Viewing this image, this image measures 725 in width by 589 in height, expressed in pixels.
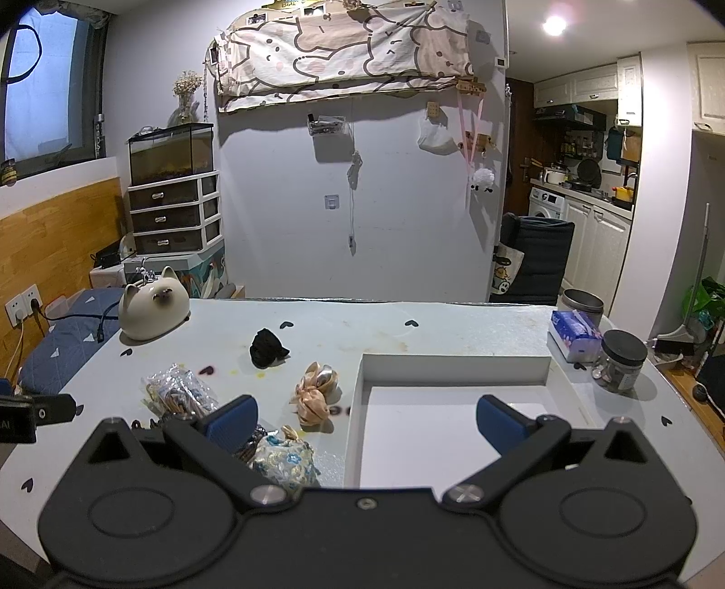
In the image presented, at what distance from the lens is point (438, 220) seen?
1.277 metres

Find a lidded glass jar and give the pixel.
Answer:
(621,367)

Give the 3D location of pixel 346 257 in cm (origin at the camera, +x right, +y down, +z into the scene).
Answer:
(-9.6, -23.4, 136.1)

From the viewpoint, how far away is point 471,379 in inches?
20.24

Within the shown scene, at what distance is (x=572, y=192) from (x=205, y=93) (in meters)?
2.558

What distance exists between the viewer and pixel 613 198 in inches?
67.77

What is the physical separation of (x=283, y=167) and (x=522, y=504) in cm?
134.4

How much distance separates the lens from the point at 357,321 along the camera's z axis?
701 mm

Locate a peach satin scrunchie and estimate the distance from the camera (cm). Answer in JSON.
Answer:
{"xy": [315, 394], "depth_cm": 45.0}

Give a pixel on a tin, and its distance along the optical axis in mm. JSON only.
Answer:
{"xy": [582, 304], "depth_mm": 647}

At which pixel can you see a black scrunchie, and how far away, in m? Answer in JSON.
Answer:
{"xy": [268, 347], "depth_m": 0.559}

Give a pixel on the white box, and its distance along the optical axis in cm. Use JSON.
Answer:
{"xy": [453, 363], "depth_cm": 50.6}

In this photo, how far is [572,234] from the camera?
4.336 ft

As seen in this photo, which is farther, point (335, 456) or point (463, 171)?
point (463, 171)

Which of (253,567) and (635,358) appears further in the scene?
(635,358)

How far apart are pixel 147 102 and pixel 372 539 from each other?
1.663m

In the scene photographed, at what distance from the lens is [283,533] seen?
45 millimetres

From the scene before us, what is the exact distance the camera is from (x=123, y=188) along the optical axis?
118.1 centimetres

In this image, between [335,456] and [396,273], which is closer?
[335,456]

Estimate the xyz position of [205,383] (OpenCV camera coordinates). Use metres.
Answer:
(-0.258, 0.108, 0.477)

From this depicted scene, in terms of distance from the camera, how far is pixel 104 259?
107.2cm

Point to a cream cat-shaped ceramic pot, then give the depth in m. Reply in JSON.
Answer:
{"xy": [152, 313], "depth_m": 0.592}

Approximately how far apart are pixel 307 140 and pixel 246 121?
0.876ft
